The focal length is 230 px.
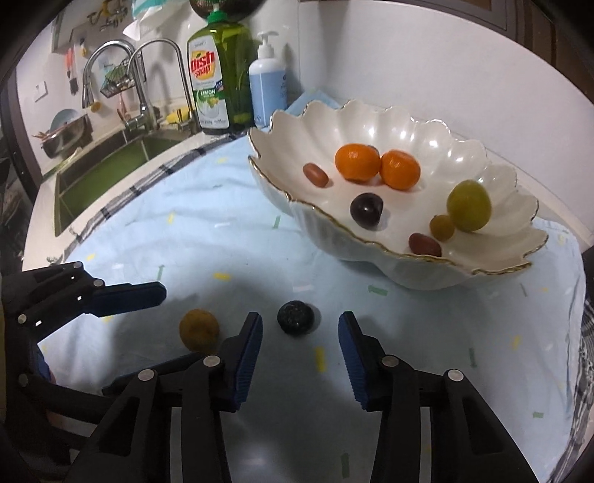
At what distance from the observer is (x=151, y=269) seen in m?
0.168

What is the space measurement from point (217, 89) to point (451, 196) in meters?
0.371

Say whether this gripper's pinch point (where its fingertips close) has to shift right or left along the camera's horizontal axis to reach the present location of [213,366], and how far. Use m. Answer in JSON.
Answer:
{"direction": "left", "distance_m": 0.032}

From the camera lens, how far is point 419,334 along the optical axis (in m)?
0.131

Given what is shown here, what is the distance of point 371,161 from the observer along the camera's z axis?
0.202 meters

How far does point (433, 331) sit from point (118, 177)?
837mm

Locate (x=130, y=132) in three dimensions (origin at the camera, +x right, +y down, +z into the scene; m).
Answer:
(-0.567, -0.411, 0.521)

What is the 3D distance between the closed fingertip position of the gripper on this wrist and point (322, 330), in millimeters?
18

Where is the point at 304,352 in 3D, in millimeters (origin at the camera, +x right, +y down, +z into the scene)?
(3, 58, 129)

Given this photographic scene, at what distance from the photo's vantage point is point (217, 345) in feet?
0.426

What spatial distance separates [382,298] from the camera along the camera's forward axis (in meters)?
0.150

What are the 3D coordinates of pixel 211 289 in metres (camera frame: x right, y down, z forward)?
(-0.065, 0.025, 0.158)

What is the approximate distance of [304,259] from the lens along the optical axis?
17.3cm

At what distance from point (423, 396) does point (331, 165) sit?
0.241 m

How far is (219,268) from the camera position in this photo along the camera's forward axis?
0.557 feet

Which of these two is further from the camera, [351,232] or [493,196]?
[493,196]

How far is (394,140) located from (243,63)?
27.1 cm

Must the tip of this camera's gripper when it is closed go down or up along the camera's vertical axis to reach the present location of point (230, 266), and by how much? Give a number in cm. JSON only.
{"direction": "up", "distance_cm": 2.8}

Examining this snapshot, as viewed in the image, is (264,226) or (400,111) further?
(400,111)

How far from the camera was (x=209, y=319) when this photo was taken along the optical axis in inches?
5.02

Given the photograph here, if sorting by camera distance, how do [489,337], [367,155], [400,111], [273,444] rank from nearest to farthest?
[273,444]
[489,337]
[367,155]
[400,111]

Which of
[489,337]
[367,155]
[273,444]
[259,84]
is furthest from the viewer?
[259,84]

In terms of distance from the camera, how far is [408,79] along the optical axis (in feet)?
0.744

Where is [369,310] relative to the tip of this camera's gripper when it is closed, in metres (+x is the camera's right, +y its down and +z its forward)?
(0.045, 0.000, 0.016)

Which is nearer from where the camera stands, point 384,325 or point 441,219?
point 384,325

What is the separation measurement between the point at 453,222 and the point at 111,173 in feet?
2.739

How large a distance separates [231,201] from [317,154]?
11.4 cm
